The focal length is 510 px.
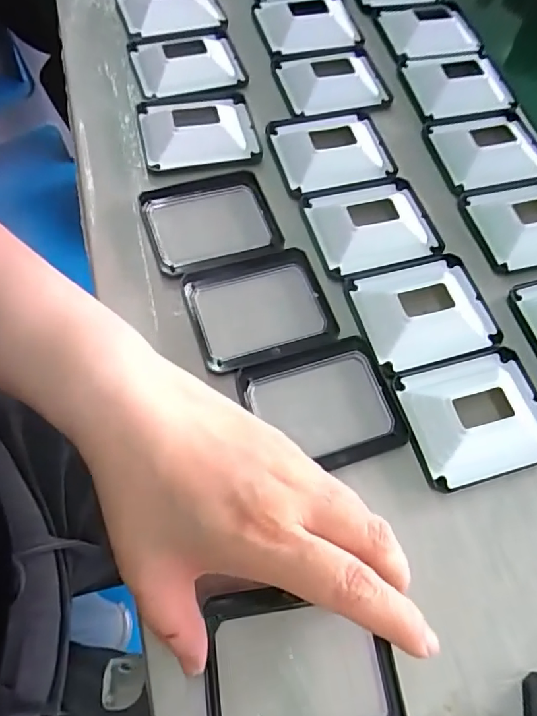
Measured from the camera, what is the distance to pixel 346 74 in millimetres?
391

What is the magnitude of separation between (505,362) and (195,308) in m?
0.185

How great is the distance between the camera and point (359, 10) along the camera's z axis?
1.522 feet

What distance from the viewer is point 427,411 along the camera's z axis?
0.277m

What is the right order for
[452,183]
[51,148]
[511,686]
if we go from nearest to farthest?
[511,686] < [452,183] < [51,148]

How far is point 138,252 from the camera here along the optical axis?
13.48 inches

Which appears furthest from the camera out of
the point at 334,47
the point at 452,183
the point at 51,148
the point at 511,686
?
the point at 51,148

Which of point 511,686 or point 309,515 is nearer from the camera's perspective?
point 309,515

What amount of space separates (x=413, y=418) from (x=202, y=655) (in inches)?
6.09

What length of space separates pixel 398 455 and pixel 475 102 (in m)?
0.288

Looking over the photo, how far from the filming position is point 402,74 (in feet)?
1.369

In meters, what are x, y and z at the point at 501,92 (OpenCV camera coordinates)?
(0.183, -0.208, 0.403)

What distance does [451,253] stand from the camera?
0.332m

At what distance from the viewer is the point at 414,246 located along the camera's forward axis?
0.331 meters

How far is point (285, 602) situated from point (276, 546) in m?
0.064

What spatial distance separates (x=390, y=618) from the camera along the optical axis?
0.602ft

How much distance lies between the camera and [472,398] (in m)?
0.278

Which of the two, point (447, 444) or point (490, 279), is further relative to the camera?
point (490, 279)

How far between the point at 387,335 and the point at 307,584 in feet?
0.508

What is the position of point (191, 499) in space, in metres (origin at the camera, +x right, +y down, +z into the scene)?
(-0.028, 0.052, 0.188)

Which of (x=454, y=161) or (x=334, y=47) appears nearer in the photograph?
(x=454, y=161)

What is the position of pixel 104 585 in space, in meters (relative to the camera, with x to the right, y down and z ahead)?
(-0.146, 0.203, 0.459)

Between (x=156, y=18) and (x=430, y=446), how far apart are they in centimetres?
39.4
